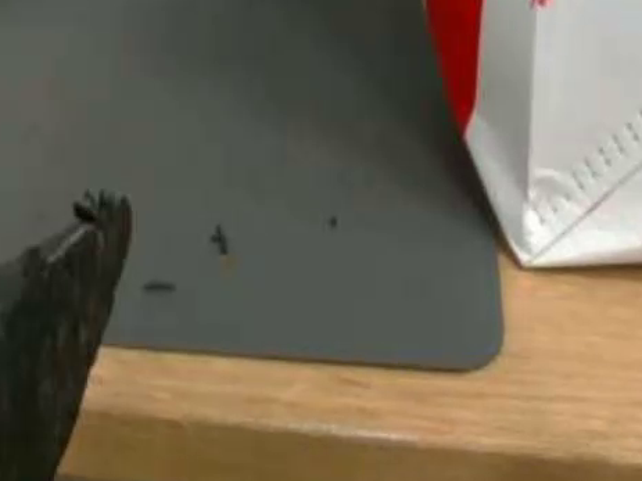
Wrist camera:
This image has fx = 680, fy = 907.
**What's the camera's distance to pixel (129, 106)? Reply in plain English.**
The distance between the lens and pixel (129, 106) is 362 mm.

**Tell me whether pixel (351, 409) is closer to the camera than the mat seen at (35, 97). Answer yes or no.**
Yes

**Check which of pixel (542, 68) and pixel (210, 178) is farther from the camera. Reply in plain English.**
Seen from the camera, of pixel (542, 68) and pixel (210, 178) the further one is pixel (210, 178).

**Pixel (291, 143) and pixel (513, 204): which is further from the camera? Reply in plain English.**
In terms of distance to the camera, between pixel (291, 143) and pixel (513, 204) the larger belongs to pixel (291, 143).

**Need depth of pixel (641, 417) from the camera. Reply in plain English.**
From where the picture was taken, pixel (641, 417) is about 214 mm away.

